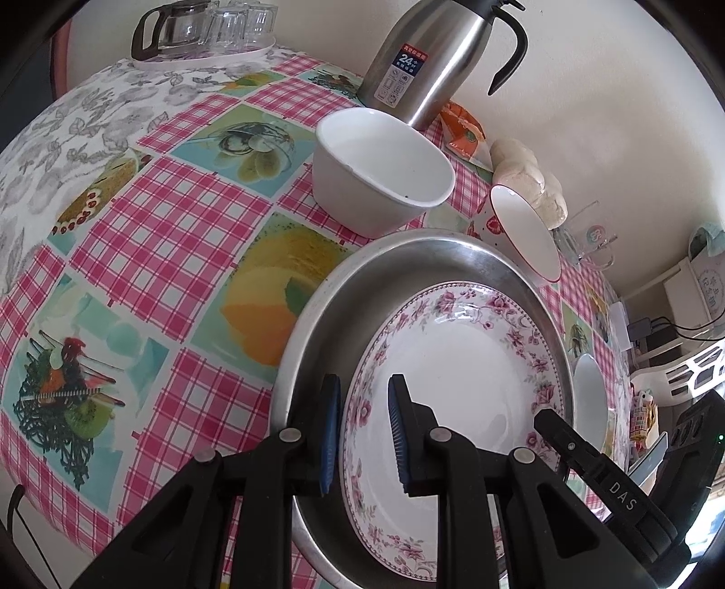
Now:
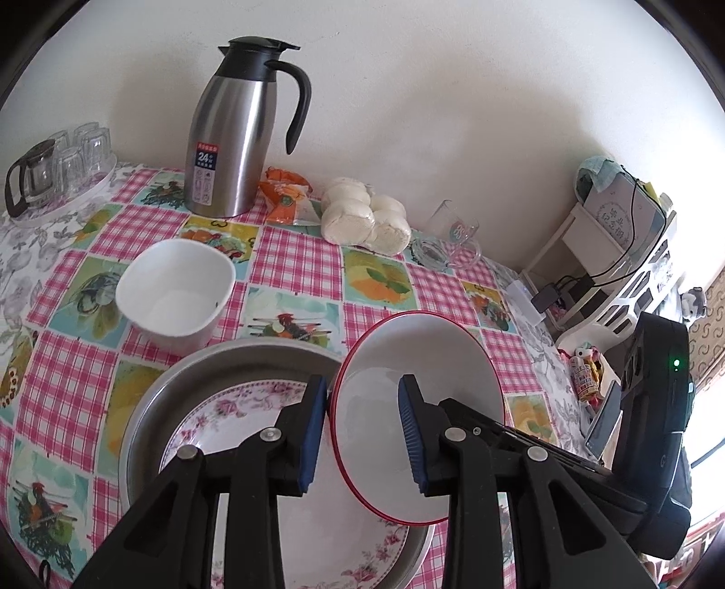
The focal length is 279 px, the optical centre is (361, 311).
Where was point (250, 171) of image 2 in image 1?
[440, 95]
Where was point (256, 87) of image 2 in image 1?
[477, 21]
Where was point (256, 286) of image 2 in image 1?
hidden
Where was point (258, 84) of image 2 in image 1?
[480, 20]
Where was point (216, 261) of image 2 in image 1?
[428, 154]
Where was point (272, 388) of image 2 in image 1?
[492, 299]
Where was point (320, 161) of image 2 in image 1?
[494, 116]
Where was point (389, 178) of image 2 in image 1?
[548, 159]
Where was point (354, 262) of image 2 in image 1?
hidden
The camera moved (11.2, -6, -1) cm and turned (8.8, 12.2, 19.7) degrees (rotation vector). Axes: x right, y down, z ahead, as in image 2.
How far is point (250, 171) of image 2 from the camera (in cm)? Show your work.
Same point in image 1: (440, 95)
Lens distortion: too large to triangulate
Depth ~ 35.0 cm
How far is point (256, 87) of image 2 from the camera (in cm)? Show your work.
Same point in image 1: (477, 21)
Lens distortion: too large to triangulate
Depth ~ 25.0 cm
